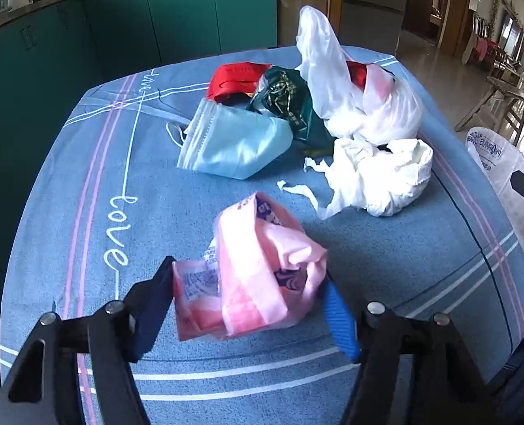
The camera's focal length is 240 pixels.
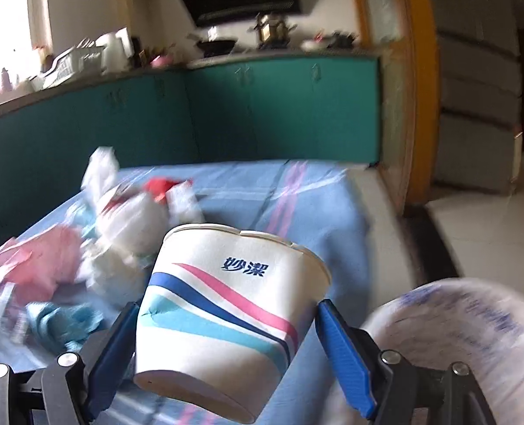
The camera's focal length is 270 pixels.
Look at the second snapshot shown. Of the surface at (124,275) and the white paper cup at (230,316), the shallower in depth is the white paper cup at (230,316).
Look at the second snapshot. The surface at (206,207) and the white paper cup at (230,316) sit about 11.0 in from each other.
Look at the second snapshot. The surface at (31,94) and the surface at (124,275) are 36.4 in apart.
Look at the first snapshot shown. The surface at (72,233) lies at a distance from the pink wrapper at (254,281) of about 6.5 in.
